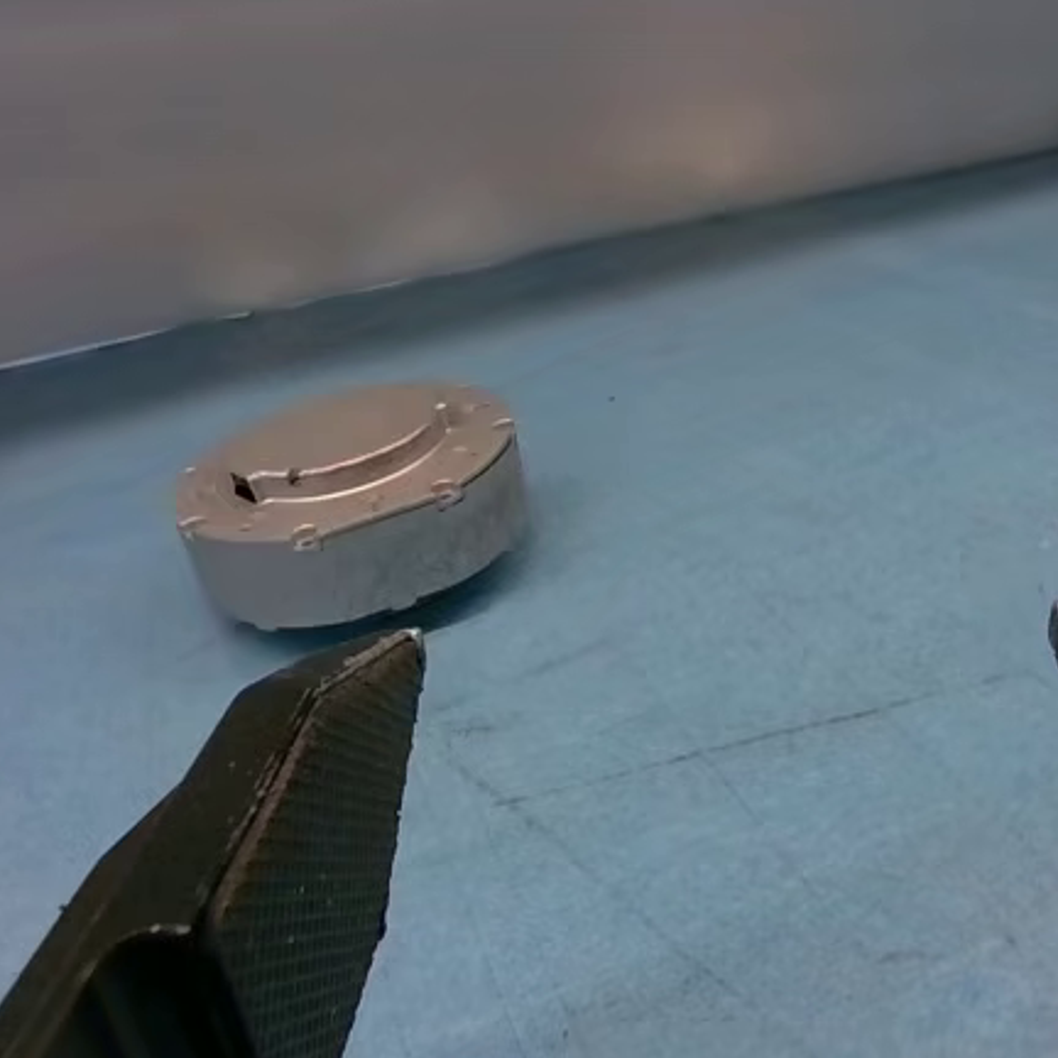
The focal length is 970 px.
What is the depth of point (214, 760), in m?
0.075
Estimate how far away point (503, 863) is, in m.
0.176
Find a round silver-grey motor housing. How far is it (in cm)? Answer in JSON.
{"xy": [371, 498], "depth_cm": 23.7}
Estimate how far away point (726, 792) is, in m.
0.187
